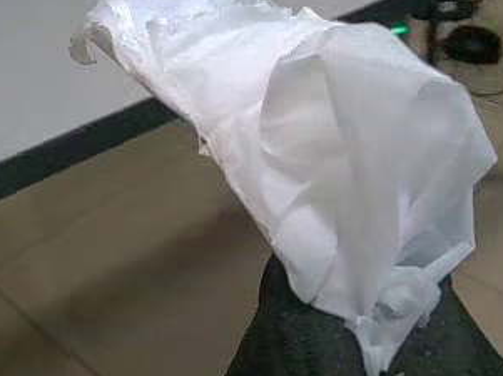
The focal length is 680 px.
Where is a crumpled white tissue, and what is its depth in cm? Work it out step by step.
Pixel: (299, 124)
Edge pixels: (229, 184), (397, 38)
Size in the image = √((397 − 229)² + (184 − 38)²) = 223 px
True size ≈ 2.7 cm
Distance from the camera = focal length × true size / size in the image = 680 × 2.7 / 223 = 8.2 cm
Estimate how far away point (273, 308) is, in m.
0.070
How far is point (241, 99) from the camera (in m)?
0.084
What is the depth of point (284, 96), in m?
0.079
